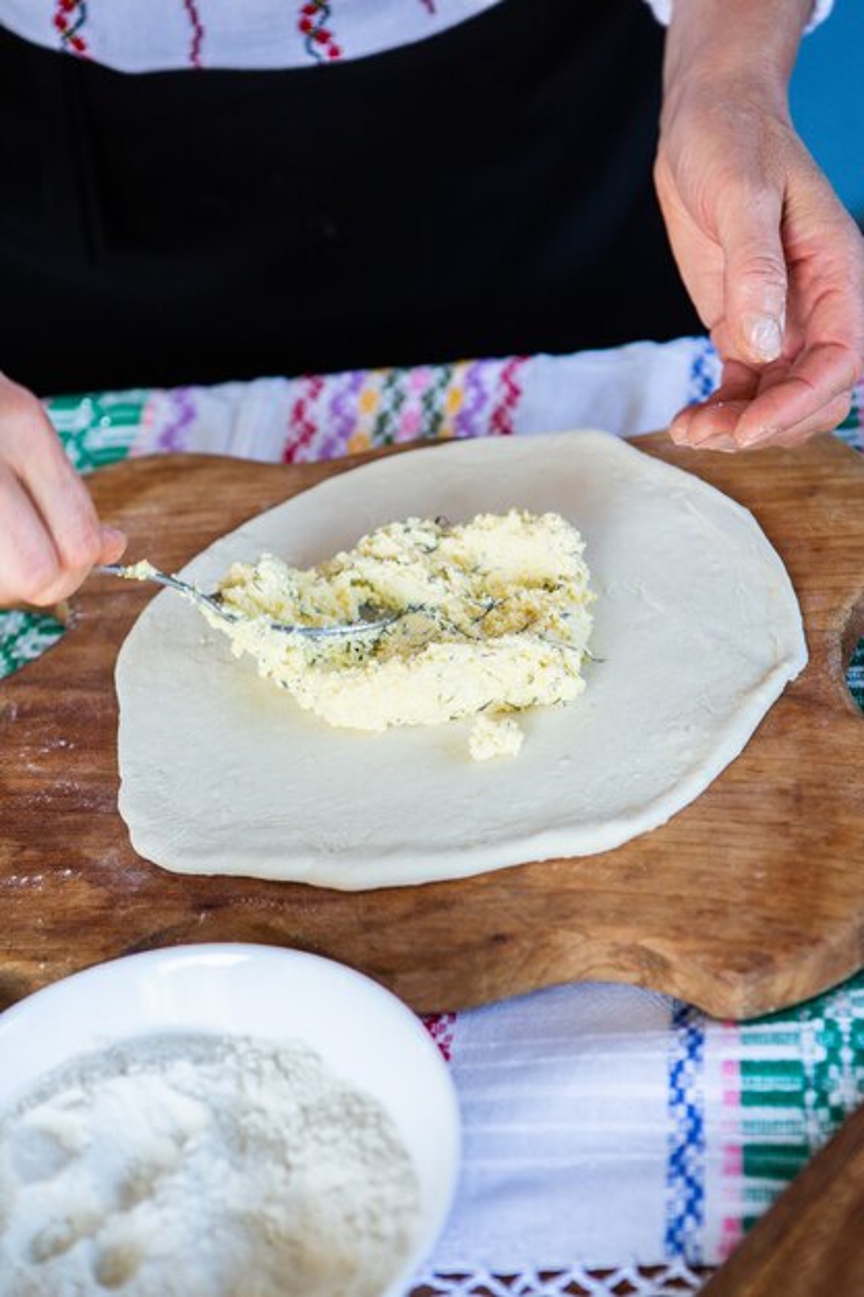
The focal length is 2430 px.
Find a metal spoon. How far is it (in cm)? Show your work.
Position in the image: (235, 616)
Edge pixels: (94, 570), (390, 624)
Span in pixels = sqrt((390 - 94)^2 + (624 - 570)^2) = 301 px
Physical span: about 13.0 cm
Depth = focal length * physical span / span in pixels = 2430 * 13.0 / 301 = 105.0 cm
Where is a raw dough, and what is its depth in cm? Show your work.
Position in the image: (427, 782)
Edge pixels: (123, 788), (788, 583)
Span in pixels = sqrt((788 - 123)^2 + (788 - 583)^2) = 696 px
Physical span: about 29.1 cm
Depth = focal length * physical span / span in pixels = 2430 * 29.1 / 696 = 101.6 cm
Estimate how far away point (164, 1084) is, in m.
0.85
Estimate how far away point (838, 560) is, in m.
1.07
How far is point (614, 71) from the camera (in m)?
1.29
